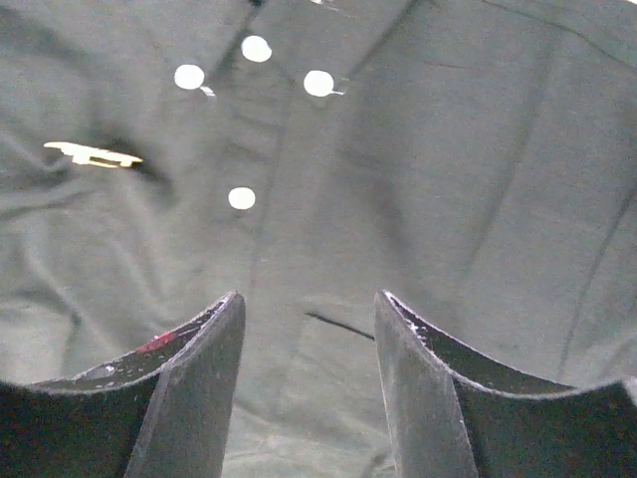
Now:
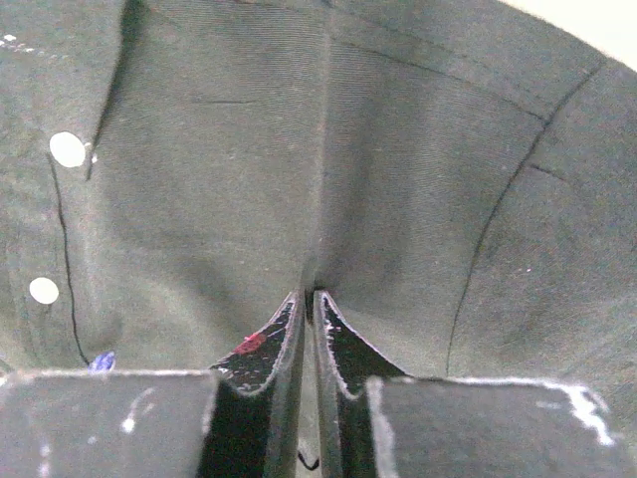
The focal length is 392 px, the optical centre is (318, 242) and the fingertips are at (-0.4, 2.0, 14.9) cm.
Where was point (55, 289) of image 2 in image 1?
[253, 198]
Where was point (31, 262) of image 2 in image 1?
[240, 173]
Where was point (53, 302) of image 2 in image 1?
[247, 208]
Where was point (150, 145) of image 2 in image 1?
[383, 89]
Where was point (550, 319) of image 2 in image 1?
out of view
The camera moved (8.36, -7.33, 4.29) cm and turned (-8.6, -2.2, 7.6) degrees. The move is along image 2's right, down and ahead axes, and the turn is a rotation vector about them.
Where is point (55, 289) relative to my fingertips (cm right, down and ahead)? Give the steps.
Match in image 1: (253, 198)
Lens distortion: small
Corrected for the turn = (253, 198) rotated by (8.6, 2.2, -7.6) degrees = (258, 146)
Shift in x = 258 - 55 = 203 px
Pixels from centre = 258 - 318 = -60 px
Depth = (focal length * move right - pixels from centre * move ahead) / shift = (392 * 8.36 - (-60) * 4.29) / 203 = (3277.12 - (-257.4)) / 203 = 3534.52 / 203 = 17.4 cm
Right of the camera: about -11.9 cm
Down from the camera: about 2.1 cm
From the fingertips = (right, down, depth) - fingertips = (-11.9, 2.1, 17.4) - (-0.4, 2.0, 14.9) = (-11.5, 0.1, 2.5) cm
Between the fingers? no
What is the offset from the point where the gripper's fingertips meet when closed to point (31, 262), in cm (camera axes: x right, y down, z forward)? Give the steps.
Match in image 1: (240, 173)
Lens distortion: small
Corrected for the turn = (240, 173) rotated by (8.6, 2.2, -7.6) degrees = (240, 122)
Shift in x = 240 - 31 = 209 px
Pixels from centre = 240 - 318 = -78 px
Depth = (focal length * move right - pixels from centre * move ahead) / shift = (392 * 8.36 - (-78) * 4.29) / 209 = (3277.12 - (-334.62)) / 209 = 3611.74 / 209 = 17.3 cm
Right of the camera: about -12.9 cm
Down from the camera: about 0.9 cm
From the fingertips = (right, down, depth) - fingertips = (-12.9, 0.9, 17.3) - (-0.4, 2.0, 14.9) = (-12.5, -1.1, 2.4) cm
Between the fingers? no
